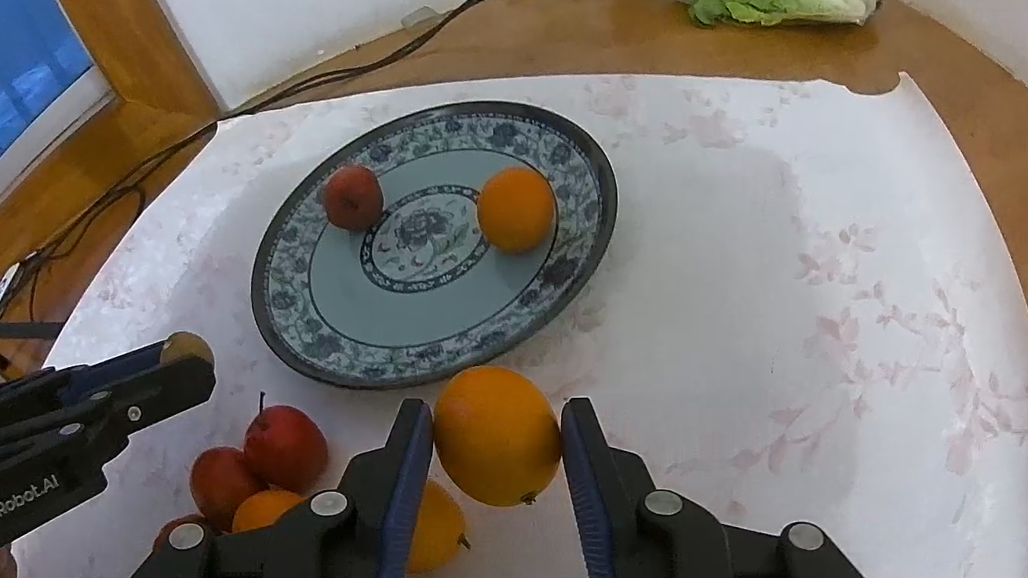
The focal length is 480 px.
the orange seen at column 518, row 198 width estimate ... 0.032 m.
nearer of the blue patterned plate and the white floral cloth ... The white floral cloth.
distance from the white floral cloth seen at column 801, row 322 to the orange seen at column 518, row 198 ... 0.121 m.
